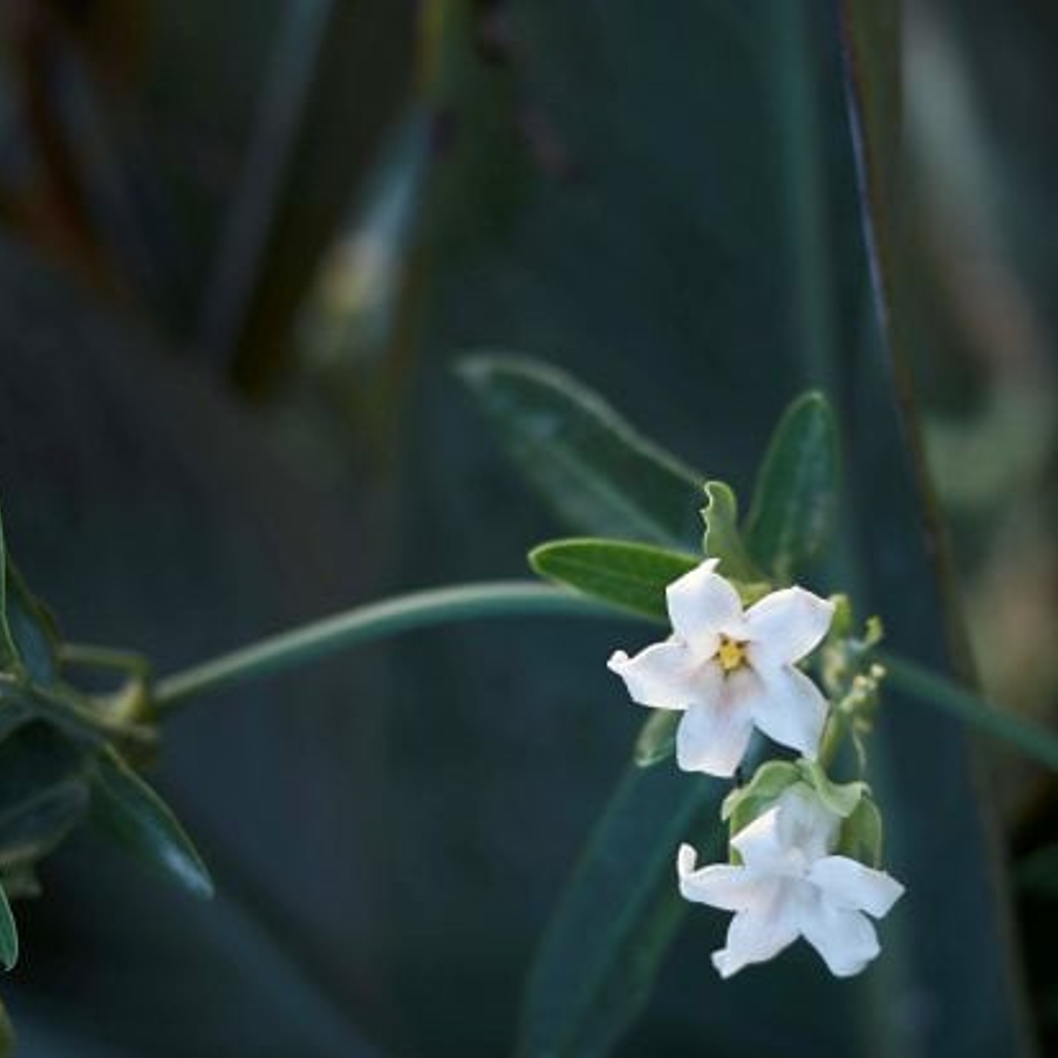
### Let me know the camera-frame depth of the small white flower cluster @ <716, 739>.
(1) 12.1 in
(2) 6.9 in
1

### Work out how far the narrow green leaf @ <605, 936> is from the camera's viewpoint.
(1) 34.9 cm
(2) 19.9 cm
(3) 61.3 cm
1

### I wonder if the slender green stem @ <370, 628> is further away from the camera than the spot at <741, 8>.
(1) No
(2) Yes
1

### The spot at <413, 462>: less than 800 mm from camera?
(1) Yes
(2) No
1

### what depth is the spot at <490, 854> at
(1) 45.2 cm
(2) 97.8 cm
1

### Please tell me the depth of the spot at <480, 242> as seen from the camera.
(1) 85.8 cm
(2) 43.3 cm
2

